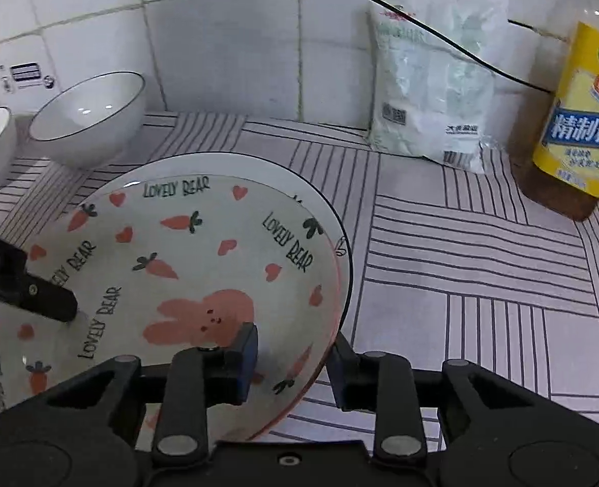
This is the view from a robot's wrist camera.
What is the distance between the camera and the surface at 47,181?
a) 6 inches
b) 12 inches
b
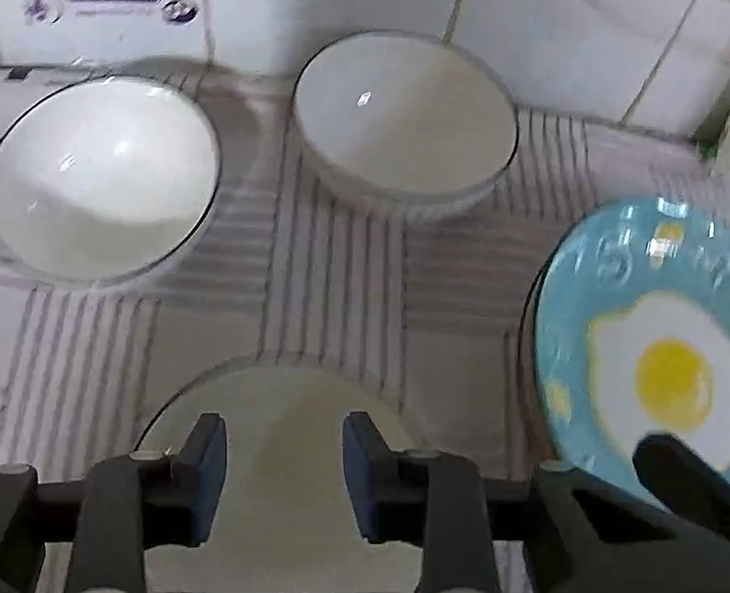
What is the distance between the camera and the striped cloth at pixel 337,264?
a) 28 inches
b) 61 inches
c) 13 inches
c
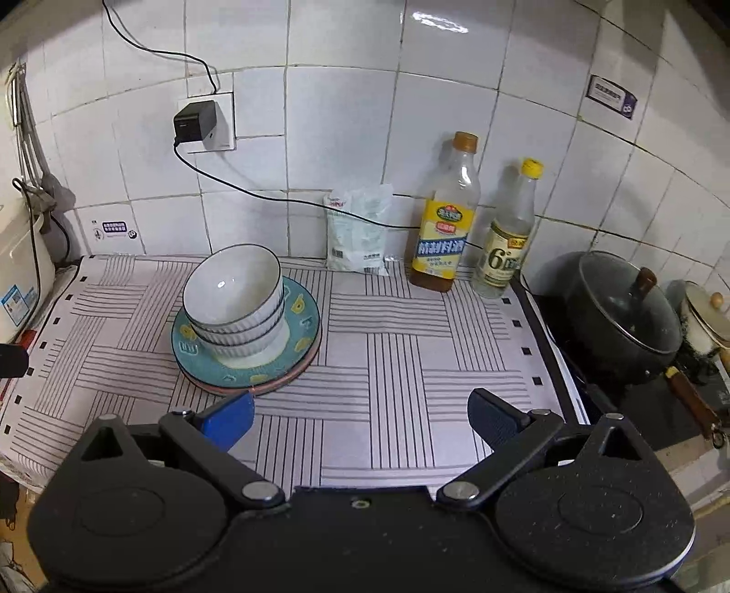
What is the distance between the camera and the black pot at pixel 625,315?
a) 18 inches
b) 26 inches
a
